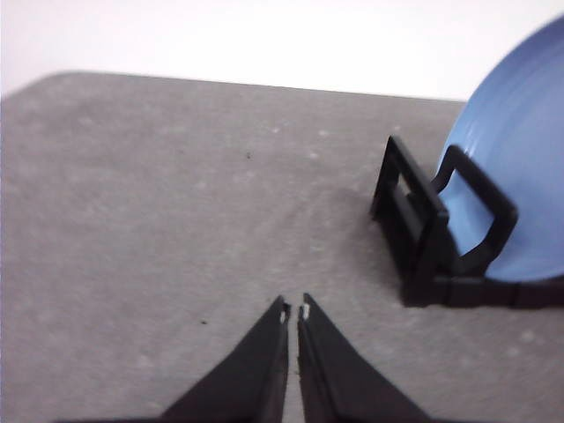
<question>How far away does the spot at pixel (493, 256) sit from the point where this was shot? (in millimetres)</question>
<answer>~274 millimetres</answer>
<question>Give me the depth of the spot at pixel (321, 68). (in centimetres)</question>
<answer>~68.8 centimetres</answer>
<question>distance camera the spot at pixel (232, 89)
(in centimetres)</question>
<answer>~67.2 centimetres</answer>
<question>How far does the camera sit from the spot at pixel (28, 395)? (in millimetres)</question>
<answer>~210 millimetres</answer>
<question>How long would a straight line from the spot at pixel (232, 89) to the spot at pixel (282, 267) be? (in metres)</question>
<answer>~0.448 metres</answer>
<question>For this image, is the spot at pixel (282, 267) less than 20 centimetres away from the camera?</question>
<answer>no</answer>
